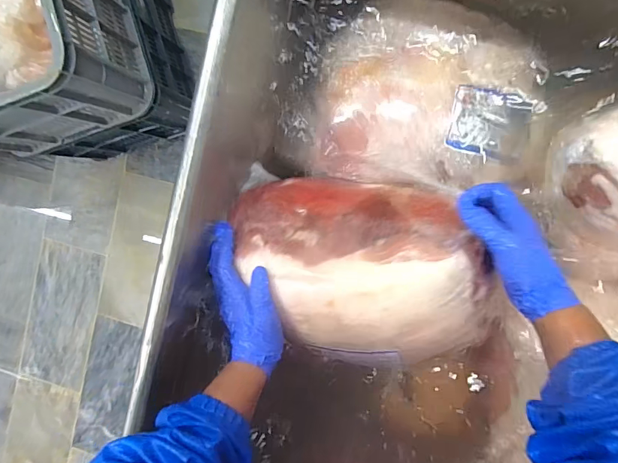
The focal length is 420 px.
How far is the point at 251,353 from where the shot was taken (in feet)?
1.398

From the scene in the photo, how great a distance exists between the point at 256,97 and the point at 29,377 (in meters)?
1.243

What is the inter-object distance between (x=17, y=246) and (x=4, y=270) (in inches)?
3.09

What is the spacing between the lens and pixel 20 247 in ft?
4.068

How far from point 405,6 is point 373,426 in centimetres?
50.6

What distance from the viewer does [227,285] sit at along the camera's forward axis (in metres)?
0.445

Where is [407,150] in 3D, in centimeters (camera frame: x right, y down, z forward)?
(11.6, -9.6, 49.3)

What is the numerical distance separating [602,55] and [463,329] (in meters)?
0.334

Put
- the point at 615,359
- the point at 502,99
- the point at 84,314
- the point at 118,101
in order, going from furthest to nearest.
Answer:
the point at 84,314
the point at 118,101
the point at 502,99
the point at 615,359

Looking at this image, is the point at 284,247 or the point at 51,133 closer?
the point at 284,247

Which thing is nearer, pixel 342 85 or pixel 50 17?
pixel 342 85

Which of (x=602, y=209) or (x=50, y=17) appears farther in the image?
(x=50, y=17)

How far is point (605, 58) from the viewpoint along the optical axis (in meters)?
0.449

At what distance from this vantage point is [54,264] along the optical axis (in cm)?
121.4

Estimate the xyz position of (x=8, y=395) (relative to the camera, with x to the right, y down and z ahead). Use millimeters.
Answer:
(-899, 486, 1291)

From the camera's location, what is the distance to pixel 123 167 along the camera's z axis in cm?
113.0

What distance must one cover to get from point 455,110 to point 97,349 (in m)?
1.178

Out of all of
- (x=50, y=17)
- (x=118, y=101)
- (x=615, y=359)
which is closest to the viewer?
(x=615, y=359)

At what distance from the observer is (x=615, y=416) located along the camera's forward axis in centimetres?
29.7

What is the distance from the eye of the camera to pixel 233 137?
1.440 feet

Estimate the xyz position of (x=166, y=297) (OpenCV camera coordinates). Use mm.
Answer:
(-134, 61, 400)

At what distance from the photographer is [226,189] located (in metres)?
0.464

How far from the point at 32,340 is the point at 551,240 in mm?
1360
